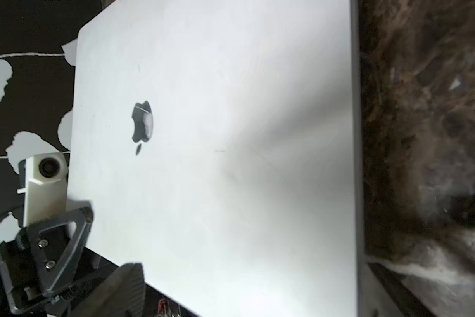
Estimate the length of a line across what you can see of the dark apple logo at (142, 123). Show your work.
Real size ≈ 2.8 cm
Endpoints: (141, 103), (143, 141)
Size in the image = √((143 − 141)² + (141 − 103)²) = 38 px
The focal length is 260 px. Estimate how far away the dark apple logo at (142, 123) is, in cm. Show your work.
Distance = focal length × real size / size in the image = 260 × 2.8 / 38 = 19.2 cm
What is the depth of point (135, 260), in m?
0.195
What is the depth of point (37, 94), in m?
0.643
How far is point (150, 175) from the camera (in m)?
0.191
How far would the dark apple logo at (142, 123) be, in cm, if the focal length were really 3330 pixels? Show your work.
Distance = focal length × real size / size in the image = 3330 × 2.8 / 38 = 245.4 cm
